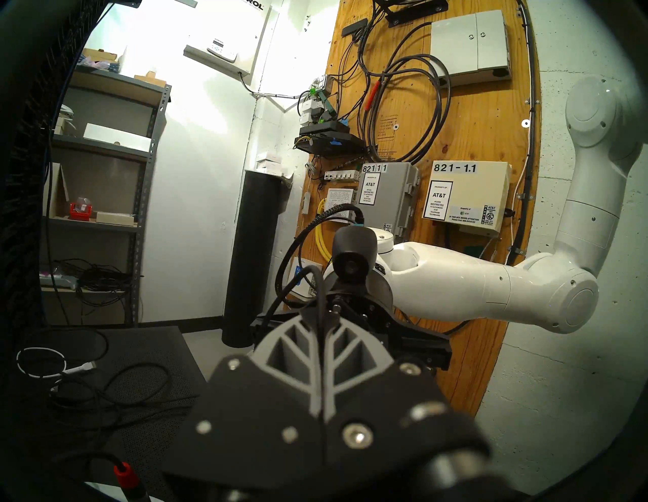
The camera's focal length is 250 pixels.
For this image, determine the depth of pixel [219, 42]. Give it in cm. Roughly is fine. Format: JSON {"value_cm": 141}
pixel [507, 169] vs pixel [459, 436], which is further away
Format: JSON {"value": "pixel [507, 169]"}
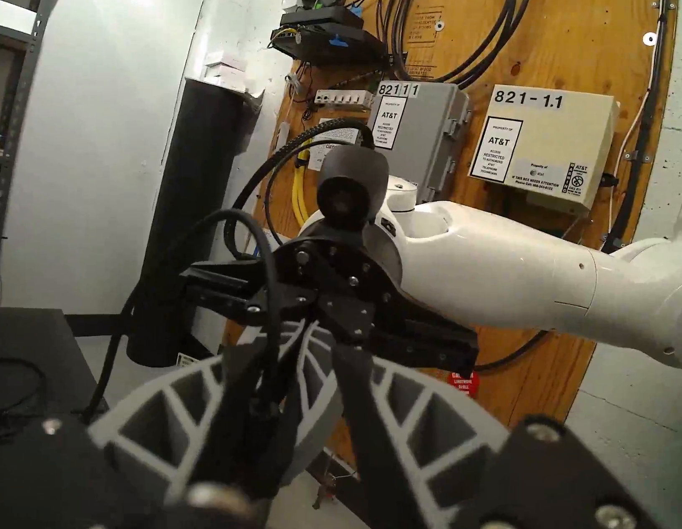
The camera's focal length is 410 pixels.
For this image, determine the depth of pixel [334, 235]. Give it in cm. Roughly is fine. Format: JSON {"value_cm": 20}
